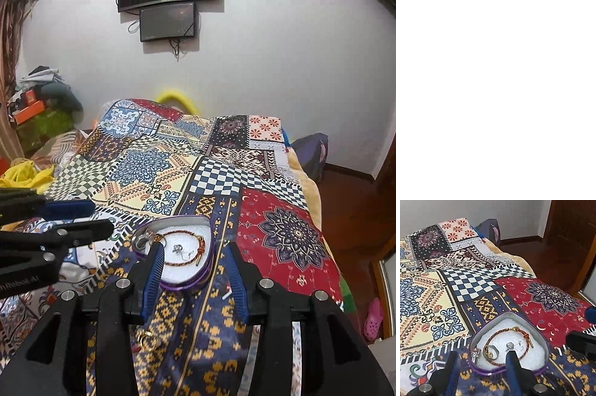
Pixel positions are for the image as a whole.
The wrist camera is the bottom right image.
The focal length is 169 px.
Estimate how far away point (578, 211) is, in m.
1.360
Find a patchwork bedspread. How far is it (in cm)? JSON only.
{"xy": [401, 301], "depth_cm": 28.2}
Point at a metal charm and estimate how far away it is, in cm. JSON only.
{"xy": [475, 354], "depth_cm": 20.7}
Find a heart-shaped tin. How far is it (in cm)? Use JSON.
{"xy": [541, 341], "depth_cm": 21.0}
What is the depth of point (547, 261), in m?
1.723
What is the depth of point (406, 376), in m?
0.202
